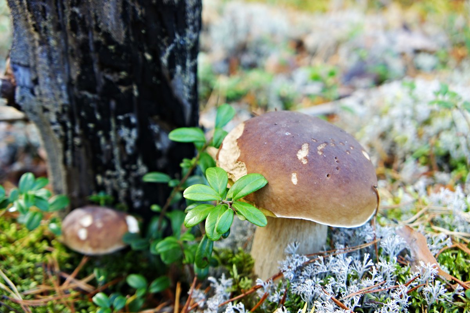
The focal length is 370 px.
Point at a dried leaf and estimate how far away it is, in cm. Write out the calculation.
Pixel: (423, 251)
Endpoints: (400, 228), (465, 288)
Span in pixels = sqrt((465 - 400)^2 + (288 - 228)^2) = 88 px
True span ≈ 5.3 cm
Depth = focal length * true span / span in pixels = 370 * 5.3 / 88 = 22.3 cm
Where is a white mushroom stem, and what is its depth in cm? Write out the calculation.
Pixel: (280, 240)
Endpoints: (253, 257), (325, 225)
Span in pixels = sqrt((325 - 253)^2 + (257 - 225)^2) = 79 px
True span ≈ 4.9 cm
Depth = focal length * true span / span in pixels = 370 * 4.9 / 79 = 22.9 cm
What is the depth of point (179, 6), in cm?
23.6
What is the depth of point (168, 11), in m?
0.233
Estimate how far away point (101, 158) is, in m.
0.276
